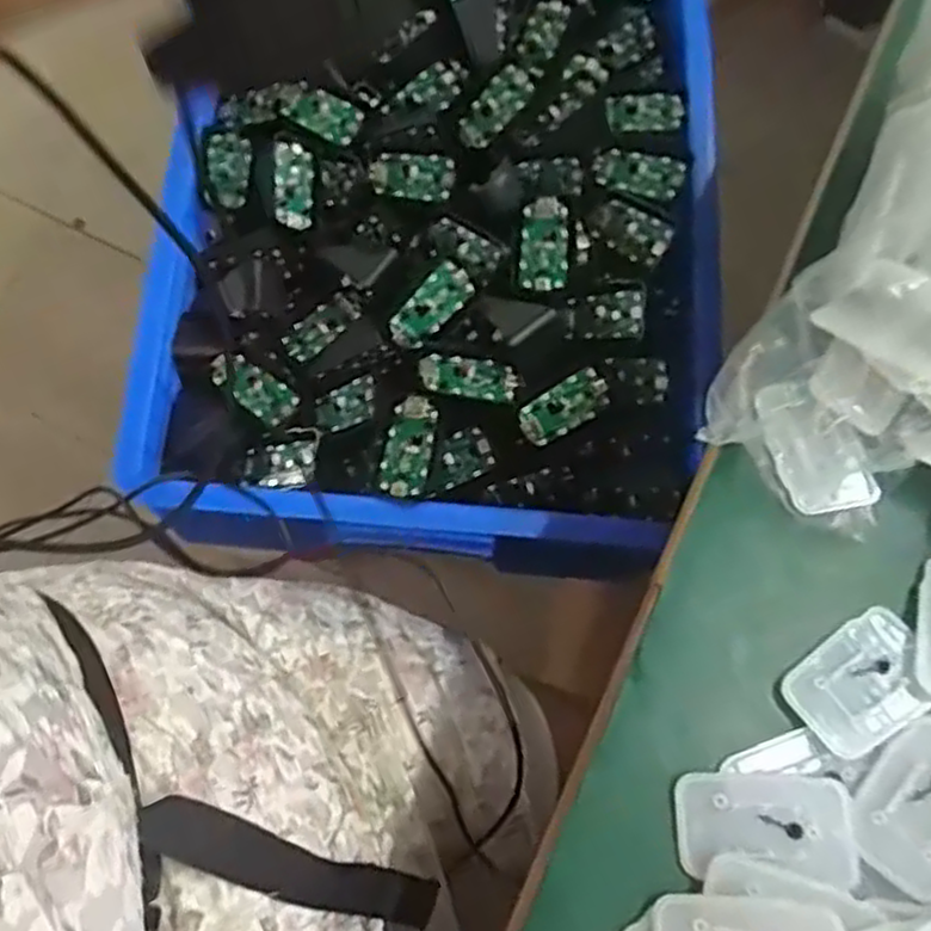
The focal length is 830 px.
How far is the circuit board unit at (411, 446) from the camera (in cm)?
54.9
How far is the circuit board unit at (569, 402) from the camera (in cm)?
56.9
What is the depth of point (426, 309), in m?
0.57
